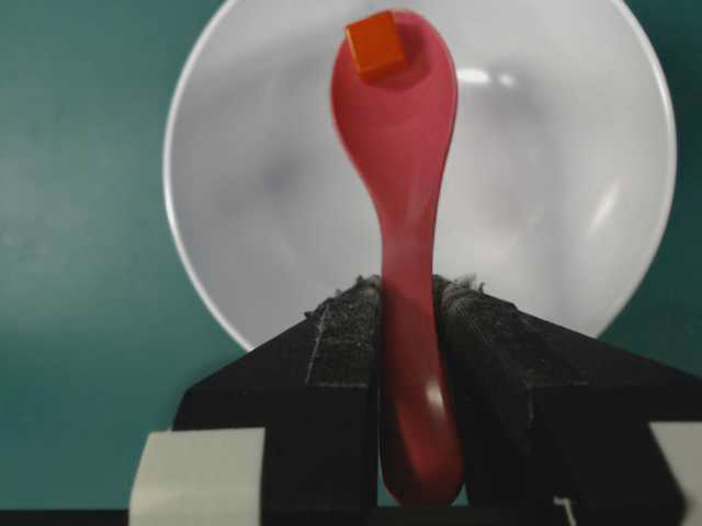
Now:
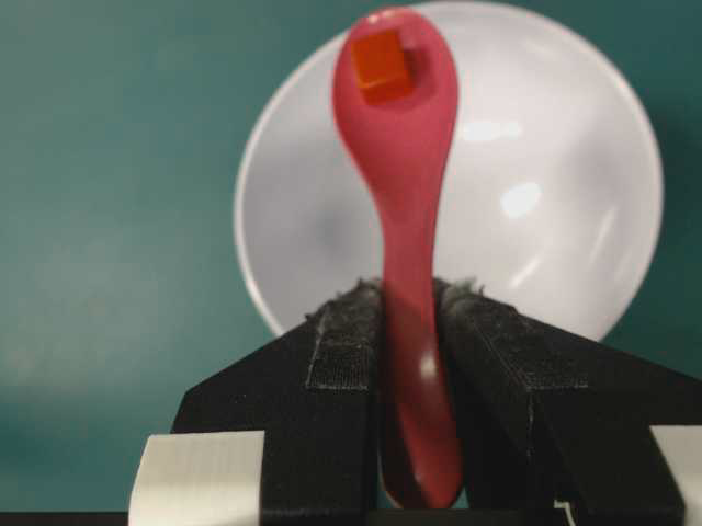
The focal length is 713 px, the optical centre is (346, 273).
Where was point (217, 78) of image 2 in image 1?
out of view
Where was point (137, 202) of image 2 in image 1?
[52, 119]
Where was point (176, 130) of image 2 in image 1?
[97, 33]
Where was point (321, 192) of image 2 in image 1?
[268, 133]
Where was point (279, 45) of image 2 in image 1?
out of view
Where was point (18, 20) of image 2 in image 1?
out of view
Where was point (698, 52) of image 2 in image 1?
out of view
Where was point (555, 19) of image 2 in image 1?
out of view
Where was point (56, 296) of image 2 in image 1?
out of view
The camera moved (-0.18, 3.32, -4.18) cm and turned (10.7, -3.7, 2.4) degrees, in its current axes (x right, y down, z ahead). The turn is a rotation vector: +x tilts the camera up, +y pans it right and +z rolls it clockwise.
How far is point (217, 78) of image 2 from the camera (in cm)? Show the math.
Same point in image 1: out of view, so can't triangulate
Depth ≈ 36.5 cm
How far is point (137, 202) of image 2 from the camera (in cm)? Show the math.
Same point in image 1: (52, 119)
Lens distortion: small
Corrected for the turn = (52, 119) rotated by (-10.7, 3.7, -2.4) degrees = (107, 267)
Parallax in y = 267 - 202 = 65 px
Pixels from centre = 267 - 273 = -6 px
Depth = (focal length · move down - pixels from centre · move ahead) / parallax = (713 · 3.32 - (-6) · (-4.18)) / 65 = (2367.16 - 25.08) / 65 = 2342.08 / 65 = 36.0 cm
